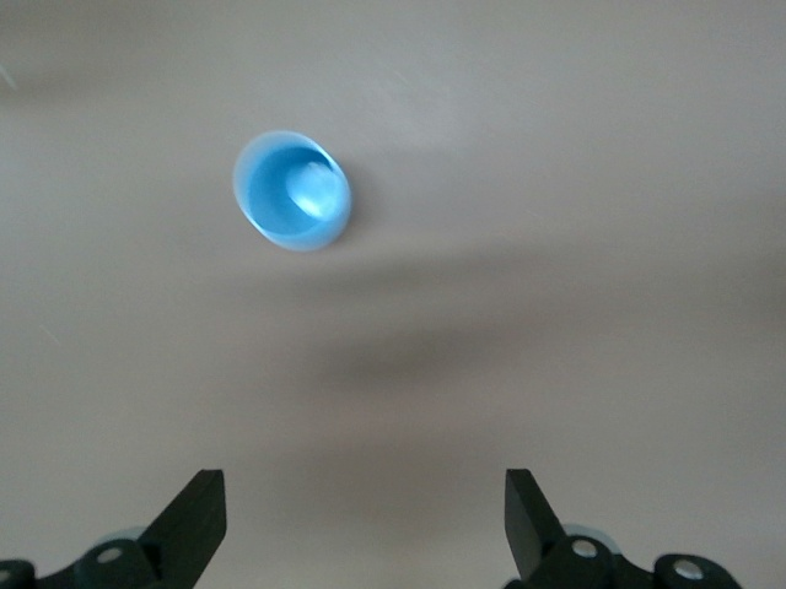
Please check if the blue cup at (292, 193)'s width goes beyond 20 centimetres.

No

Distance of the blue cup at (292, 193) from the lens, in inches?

Approximately 16.6 inches

